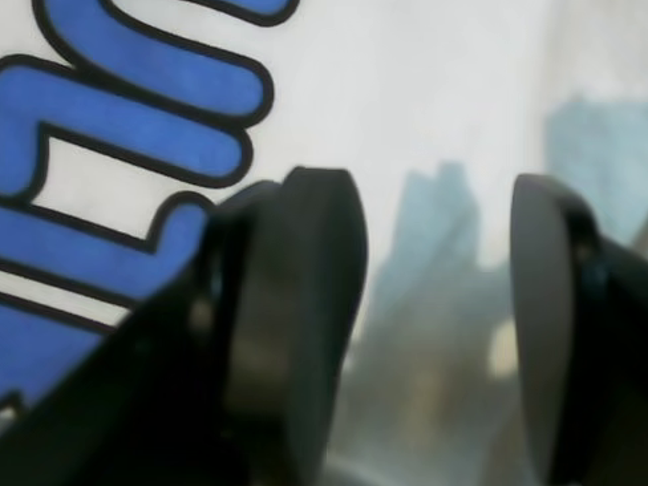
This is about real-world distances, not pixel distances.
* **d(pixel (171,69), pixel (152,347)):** 5.3 inches.
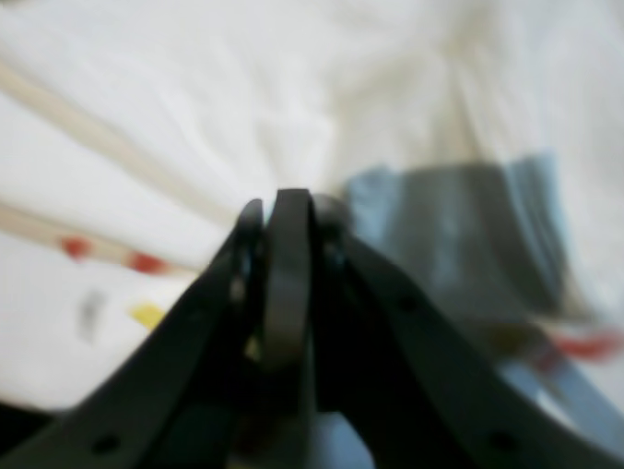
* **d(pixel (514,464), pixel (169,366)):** 1.8 inches.
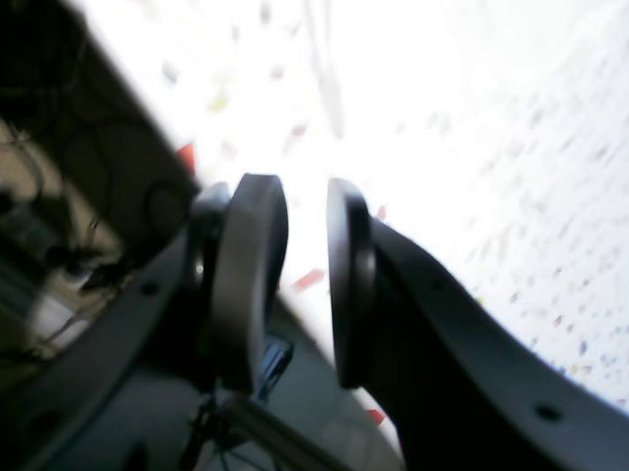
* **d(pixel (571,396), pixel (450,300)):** 0.8 inches.
